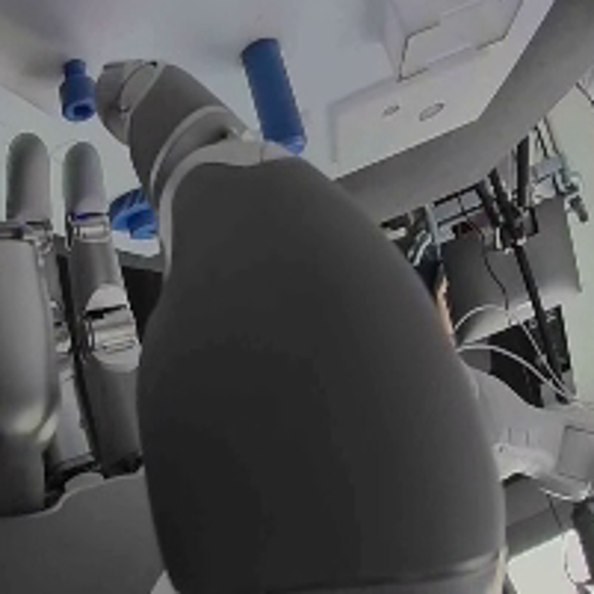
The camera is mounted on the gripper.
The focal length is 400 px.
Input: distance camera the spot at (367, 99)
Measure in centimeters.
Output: 25.3 centimeters
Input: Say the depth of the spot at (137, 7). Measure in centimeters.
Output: 10.7 centimeters
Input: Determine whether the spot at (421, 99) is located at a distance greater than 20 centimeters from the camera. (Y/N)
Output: Y
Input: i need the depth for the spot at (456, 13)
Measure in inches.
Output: 6.6 inches
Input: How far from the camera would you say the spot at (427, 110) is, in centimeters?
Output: 30.8 centimeters
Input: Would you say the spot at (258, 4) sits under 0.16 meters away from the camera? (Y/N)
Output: Y
